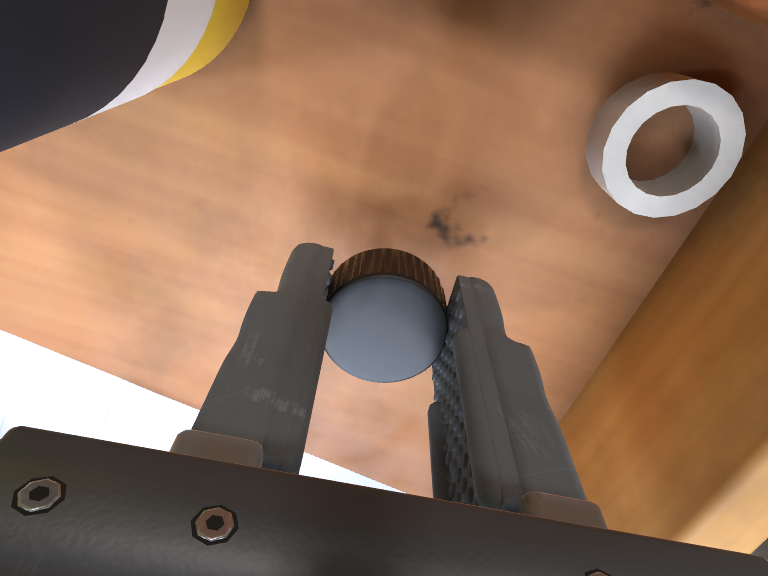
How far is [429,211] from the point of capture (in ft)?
0.55

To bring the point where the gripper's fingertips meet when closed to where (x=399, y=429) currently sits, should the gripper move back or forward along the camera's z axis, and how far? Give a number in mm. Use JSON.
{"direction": "forward", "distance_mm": 54}

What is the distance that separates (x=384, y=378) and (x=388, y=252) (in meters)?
0.03

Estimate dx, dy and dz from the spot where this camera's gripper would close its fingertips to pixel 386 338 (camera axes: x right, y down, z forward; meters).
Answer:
(0.000, 0.009, -0.011)

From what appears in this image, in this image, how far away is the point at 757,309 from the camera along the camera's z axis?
135 mm

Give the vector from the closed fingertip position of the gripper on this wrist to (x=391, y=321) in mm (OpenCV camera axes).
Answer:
(2, 4, -13)

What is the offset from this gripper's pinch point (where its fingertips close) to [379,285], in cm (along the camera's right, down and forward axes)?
(-0.1, -0.5, -1.8)

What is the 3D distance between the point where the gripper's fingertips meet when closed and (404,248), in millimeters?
26

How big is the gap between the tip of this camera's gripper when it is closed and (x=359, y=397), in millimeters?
60

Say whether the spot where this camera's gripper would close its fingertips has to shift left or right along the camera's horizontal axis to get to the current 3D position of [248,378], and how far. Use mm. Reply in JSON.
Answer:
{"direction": "left", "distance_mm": 23}

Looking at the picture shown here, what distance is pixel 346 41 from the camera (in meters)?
0.14

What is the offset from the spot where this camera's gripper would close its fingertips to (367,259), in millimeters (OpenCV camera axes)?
(-5, -12, -10)

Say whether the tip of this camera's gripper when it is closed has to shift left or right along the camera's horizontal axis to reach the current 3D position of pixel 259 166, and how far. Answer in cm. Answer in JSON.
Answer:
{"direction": "left", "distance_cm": 3.7}

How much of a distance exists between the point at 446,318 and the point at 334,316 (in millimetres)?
29

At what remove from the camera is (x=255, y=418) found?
0.276 feet

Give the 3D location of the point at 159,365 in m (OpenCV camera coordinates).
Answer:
(-0.080, 0.028, 0.196)

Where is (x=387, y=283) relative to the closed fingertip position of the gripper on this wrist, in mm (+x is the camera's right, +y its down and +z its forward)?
(1, -6, -18)

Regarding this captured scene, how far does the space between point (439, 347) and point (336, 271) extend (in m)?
0.04

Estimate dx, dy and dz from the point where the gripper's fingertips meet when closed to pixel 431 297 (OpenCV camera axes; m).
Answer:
(0.012, -0.002, -0.017)

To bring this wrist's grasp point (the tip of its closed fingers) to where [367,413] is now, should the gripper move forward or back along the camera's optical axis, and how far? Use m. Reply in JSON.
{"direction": "forward", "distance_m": 0.051}
